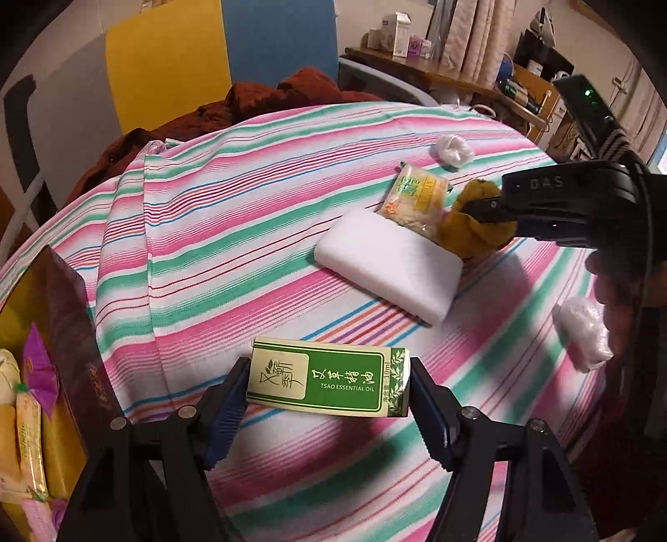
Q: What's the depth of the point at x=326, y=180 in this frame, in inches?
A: 9.1in.
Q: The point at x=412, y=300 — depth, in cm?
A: 15.4cm.
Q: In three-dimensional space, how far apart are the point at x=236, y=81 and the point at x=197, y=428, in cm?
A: 87.0cm.
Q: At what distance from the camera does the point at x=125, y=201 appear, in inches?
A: 7.8in.
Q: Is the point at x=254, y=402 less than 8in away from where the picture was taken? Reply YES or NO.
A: YES.
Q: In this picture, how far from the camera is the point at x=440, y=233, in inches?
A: 7.3in.
